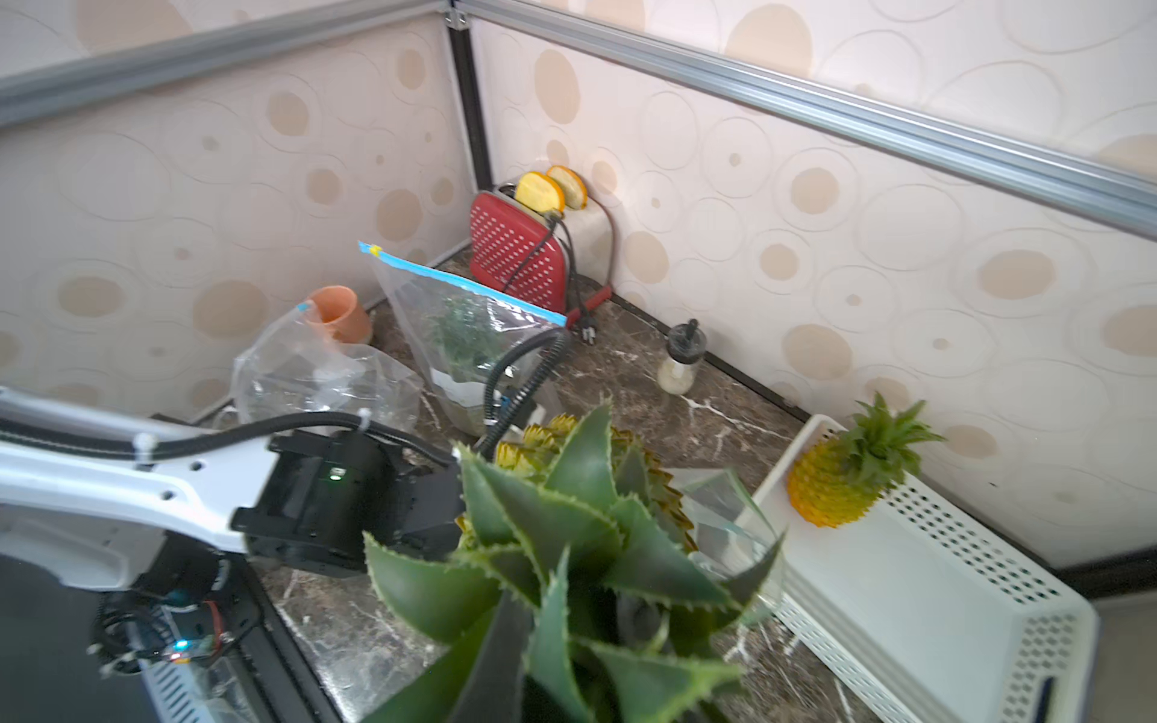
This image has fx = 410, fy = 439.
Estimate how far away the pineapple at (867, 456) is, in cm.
51.3
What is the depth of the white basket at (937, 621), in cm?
51.4
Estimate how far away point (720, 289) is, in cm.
71.8
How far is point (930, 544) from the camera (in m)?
0.572
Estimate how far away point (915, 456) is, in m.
0.465
